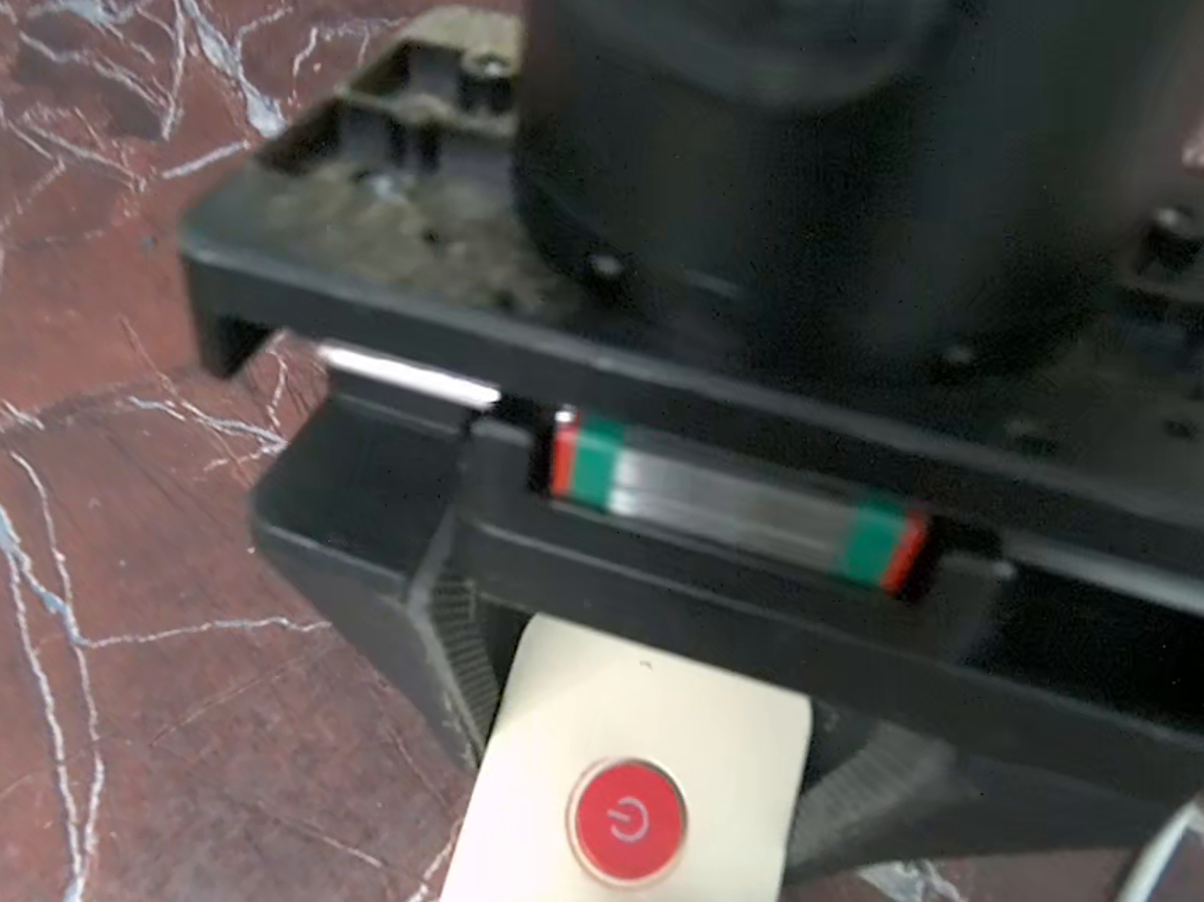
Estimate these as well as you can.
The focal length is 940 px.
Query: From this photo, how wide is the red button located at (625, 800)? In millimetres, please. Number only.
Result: 16
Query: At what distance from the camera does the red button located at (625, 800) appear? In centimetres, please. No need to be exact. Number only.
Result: 14
